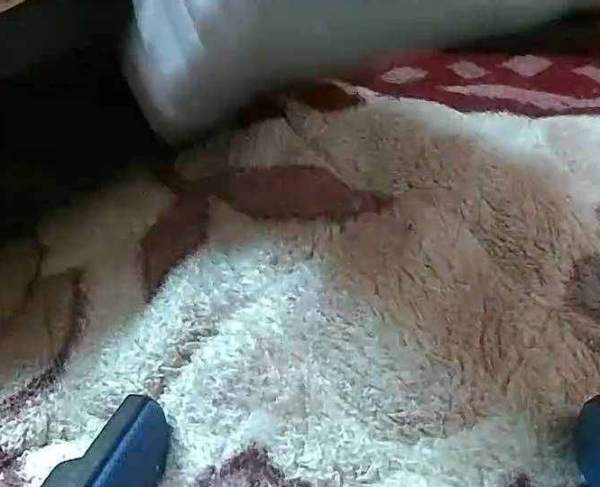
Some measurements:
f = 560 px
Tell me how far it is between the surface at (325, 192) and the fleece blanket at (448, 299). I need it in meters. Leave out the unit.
0.054
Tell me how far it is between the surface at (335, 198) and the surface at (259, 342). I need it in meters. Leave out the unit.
0.054
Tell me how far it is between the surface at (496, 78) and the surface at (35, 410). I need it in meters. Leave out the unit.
0.209
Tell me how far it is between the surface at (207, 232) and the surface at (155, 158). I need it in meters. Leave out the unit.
0.051
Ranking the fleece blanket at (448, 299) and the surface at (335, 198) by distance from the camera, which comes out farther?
surface at (335, 198)
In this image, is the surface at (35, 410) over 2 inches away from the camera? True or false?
True
